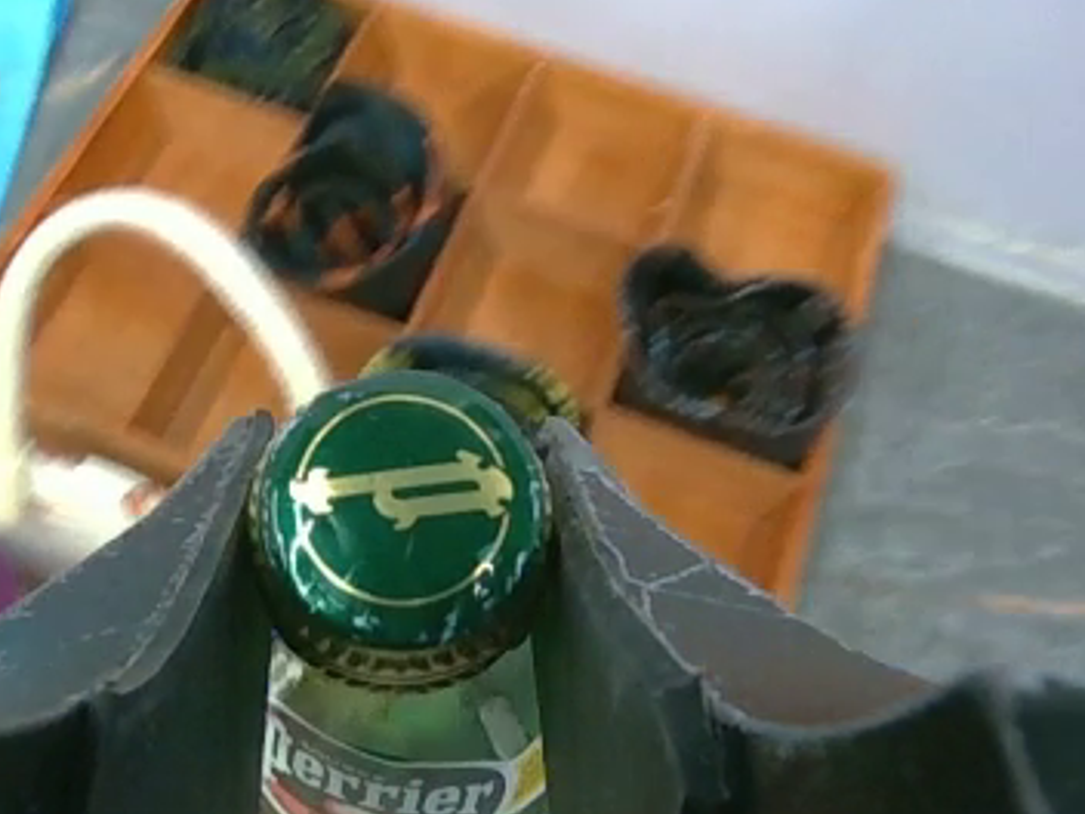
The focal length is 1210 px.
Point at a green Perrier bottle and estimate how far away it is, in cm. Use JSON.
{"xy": [402, 494], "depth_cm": 10.8}
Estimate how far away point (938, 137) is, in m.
0.540
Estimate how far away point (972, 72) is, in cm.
50.7
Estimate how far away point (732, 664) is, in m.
0.078
